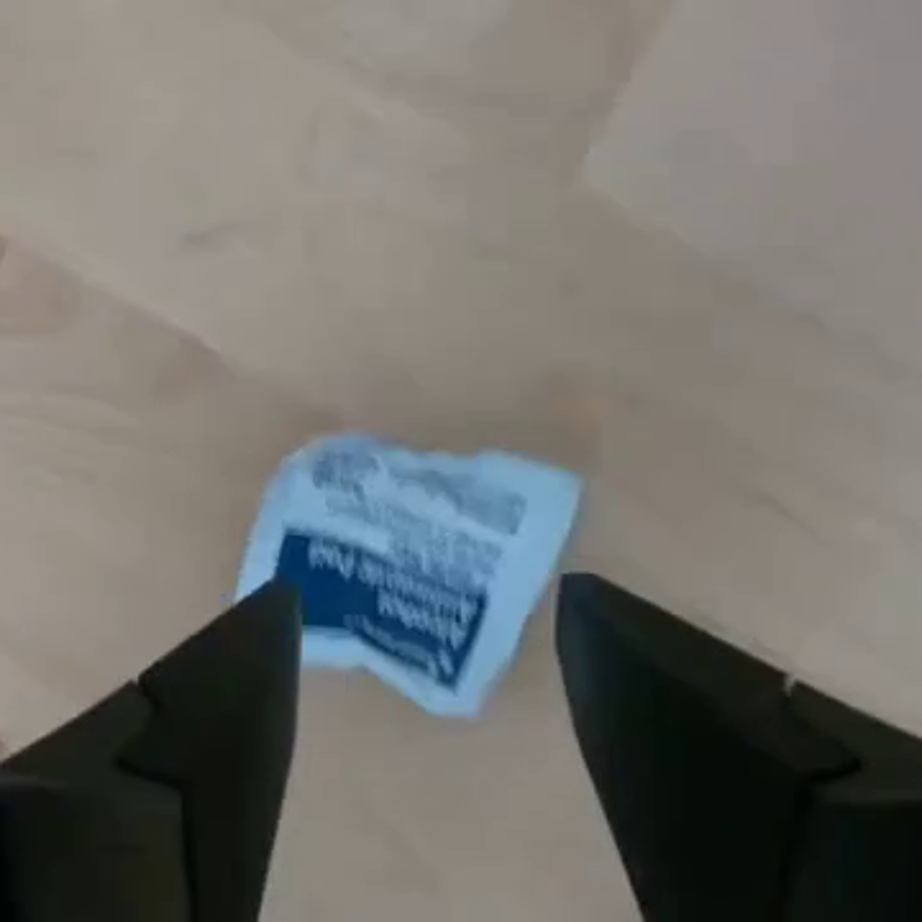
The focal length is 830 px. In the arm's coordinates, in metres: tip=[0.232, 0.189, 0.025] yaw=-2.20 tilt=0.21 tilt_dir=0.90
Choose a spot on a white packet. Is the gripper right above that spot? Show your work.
White packet: at (398, 549)
Spot straight below the gripper: (438, 556)
Gap right in the picture ≈ -0.006 m
Gap up in the picture ≈ -0.001 m
Picture right, in the arm's axes = (cos(yaw), sin(yaw)) = (cos(-2.20), sin(-2.20)) = (-0.589, -0.808)
Picture up, in the arm's axes = (-sin(yaw), cos(yaw)) = (0.808, -0.589)
Move = gap right * picture right + gap up * picture up = -0.006 * (-0.589, -0.808) + (-0.001) * (0.808, -0.589) = (0.003, 0.005) m
Target = tip + move = (0.232, 0.189) + (0.003, 0.005) = (0.235, 0.194) m
Distance to move = sqrt(0.003^2 + 0.005^2) = 0.006 m
Lined up (within 0.02 m)? 0.006 < 0.02, so yes
